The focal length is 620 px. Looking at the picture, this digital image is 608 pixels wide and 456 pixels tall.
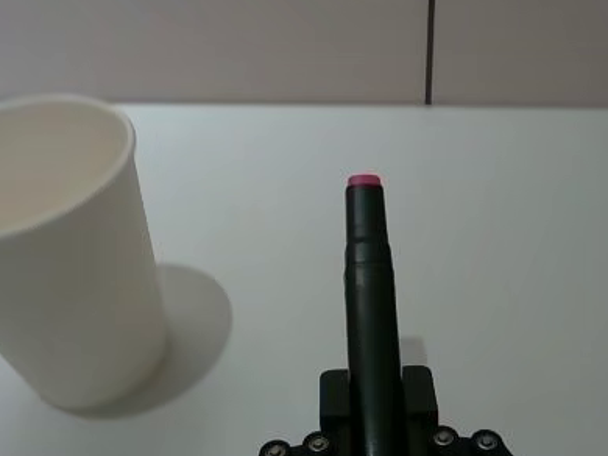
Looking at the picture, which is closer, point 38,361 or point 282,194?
point 38,361

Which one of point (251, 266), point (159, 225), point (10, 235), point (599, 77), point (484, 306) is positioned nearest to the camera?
point (10, 235)

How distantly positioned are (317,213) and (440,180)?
85 mm

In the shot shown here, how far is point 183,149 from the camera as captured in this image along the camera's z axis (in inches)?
17.04

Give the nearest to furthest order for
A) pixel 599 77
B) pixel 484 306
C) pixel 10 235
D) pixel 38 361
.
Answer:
pixel 10 235
pixel 38 361
pixel 484 306
pixel 599 77

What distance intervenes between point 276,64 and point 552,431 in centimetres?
30.8

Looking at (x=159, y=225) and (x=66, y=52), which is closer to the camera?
(x=159, y=225)

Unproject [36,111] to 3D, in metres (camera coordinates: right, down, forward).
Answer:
(-0.109, -0.048, 0.260)

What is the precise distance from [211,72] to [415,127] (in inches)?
6.22

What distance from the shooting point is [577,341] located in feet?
0.972

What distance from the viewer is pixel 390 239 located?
355 mm

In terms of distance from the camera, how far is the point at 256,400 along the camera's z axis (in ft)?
0.962

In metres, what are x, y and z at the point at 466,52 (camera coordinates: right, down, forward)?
(0.114, -0.123, 0.417)

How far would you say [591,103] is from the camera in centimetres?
42.6

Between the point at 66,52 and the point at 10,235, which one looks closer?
the point at 10,235

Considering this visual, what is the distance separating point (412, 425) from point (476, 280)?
186 mm

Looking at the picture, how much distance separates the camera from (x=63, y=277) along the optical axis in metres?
0.226

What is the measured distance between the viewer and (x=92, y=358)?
0.265 meters

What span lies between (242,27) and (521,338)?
0.926ft

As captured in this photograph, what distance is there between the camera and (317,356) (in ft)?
1.004

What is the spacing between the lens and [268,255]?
0.352m

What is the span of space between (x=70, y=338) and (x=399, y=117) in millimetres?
280

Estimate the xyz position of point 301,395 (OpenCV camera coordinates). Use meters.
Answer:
(0.000, 0.079, 0.293)
